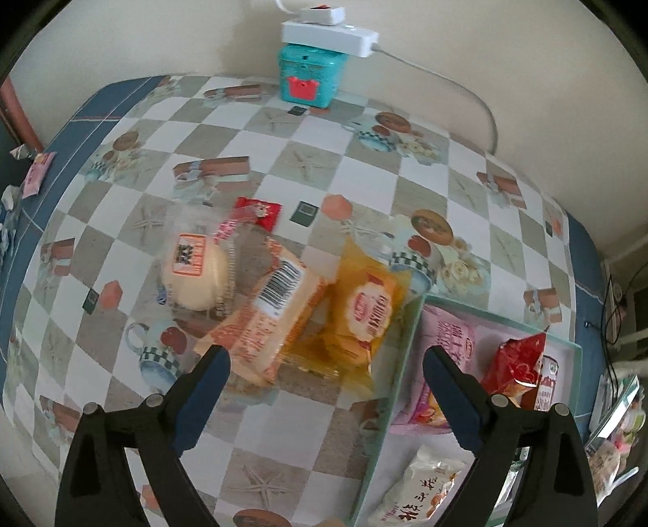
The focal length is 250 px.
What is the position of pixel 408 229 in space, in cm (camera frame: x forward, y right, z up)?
(24.1, 8.4, 3.4)

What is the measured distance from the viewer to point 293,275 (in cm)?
16.9

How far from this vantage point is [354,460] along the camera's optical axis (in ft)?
0.520

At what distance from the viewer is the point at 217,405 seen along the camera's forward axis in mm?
163

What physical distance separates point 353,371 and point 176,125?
36.4cm

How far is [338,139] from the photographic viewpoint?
28.0 cm

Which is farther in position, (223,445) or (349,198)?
(349,198)

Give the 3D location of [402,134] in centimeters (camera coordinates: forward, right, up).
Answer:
(30.3, 10.6, 17.7)

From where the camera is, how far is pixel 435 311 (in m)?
0.184

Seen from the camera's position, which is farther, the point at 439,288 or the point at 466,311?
the point at 439,288

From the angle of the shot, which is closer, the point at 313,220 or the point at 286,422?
the point at 286,422

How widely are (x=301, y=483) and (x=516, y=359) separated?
210 millimetres

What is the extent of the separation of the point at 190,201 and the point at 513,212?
0.410 meters

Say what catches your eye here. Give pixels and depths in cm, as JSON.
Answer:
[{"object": "small red packet", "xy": [261, 210], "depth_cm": 21.3}, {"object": "desk", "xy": [251, 440], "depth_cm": 15.6}, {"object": "yellow packet", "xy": [363, 320], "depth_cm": 15.9}, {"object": "round bun", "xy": [195, 271], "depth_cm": 16.3}, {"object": "teal box", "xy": [309, 75], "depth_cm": 25.0}, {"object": "orange barcoded packet", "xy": [267, 316], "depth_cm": 15.8}]

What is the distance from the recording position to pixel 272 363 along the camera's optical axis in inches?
6.19

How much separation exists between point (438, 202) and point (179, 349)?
0.299 meters

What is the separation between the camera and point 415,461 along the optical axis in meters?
0.147

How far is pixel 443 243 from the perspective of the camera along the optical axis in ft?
0.794
